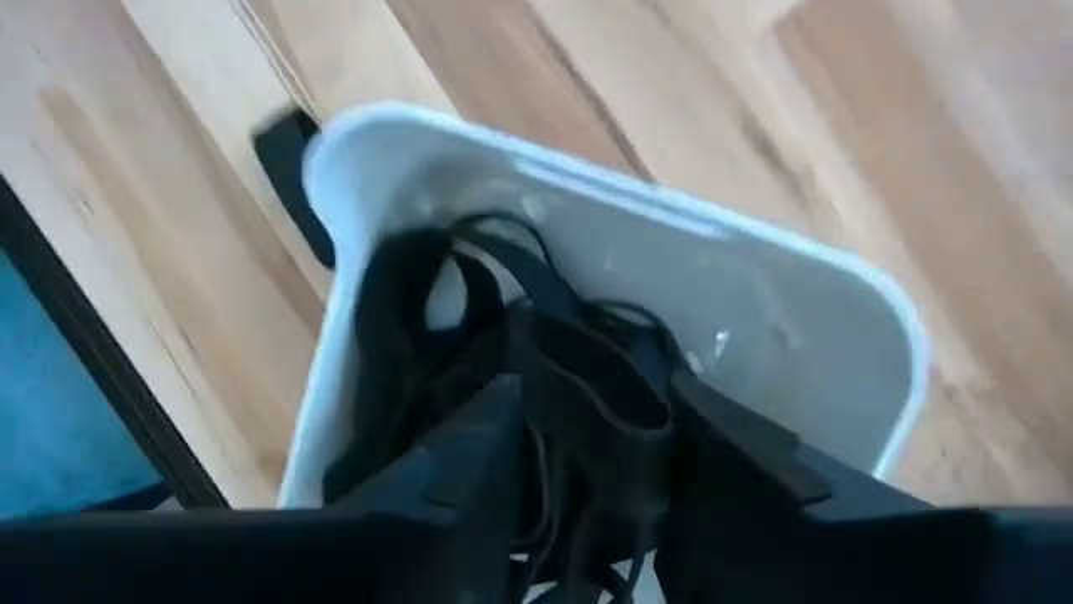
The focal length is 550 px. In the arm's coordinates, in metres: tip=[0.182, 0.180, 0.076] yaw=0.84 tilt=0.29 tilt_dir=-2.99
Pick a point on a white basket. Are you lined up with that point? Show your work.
White basket: at (679, 265)
Spot straight below the gripper: (612, 359)
Offset right in the picture ~ 0.016 m
Offset up in the picture ~ 0.018 m
Picture right, in the arm's axes = (cos(yaw), sin(yaw)) = (cos(0.84), sin(0.84)) = (0.667, 0.745)
Picture up, in the arm's axes = (-sin(yaw), cos(yaw)) = (-0.745, 0.667)
Move = offset right * picture right + offset up * picture up = 0.016 * (0.667, 0.745) + 0.018 * (-0.745, 0.667) = (-0.003, 0.024) m
Target = tip + move = (0.182, 0.180) + (-0.003, 0.024) = (0.179, 0.204) m
Length of the move = sqrt((-0.003)**2 + 0.024**2) = 0.024 m
Lined up (within 0.02 m)? 0.024 >= 0.02, so no
